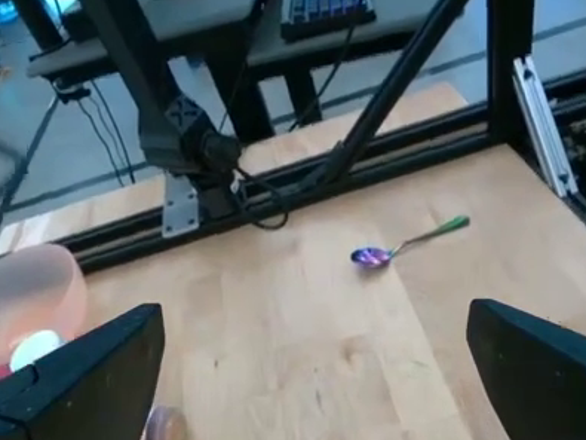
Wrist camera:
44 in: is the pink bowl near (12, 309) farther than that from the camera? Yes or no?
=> No.
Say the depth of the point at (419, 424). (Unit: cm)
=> 37.8
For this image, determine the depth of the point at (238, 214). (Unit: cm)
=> 60.3
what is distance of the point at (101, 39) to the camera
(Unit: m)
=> 0.454
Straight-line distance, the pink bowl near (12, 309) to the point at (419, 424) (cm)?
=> 49.3
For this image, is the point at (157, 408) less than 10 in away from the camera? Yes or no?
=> No.
